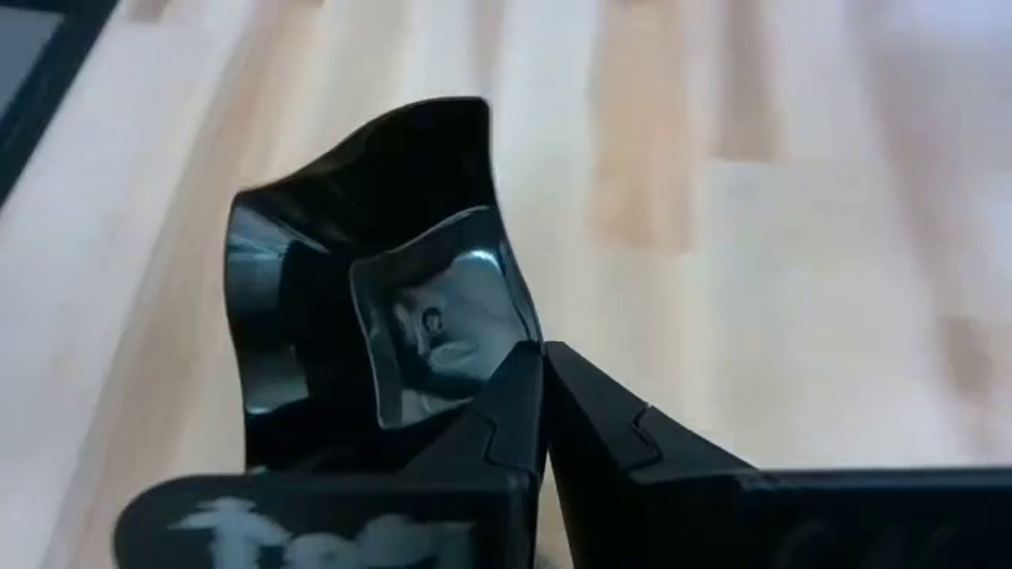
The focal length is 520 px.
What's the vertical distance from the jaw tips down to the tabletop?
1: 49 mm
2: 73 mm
2

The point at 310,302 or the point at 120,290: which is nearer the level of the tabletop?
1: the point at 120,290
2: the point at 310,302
1

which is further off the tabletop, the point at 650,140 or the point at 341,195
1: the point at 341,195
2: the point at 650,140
1

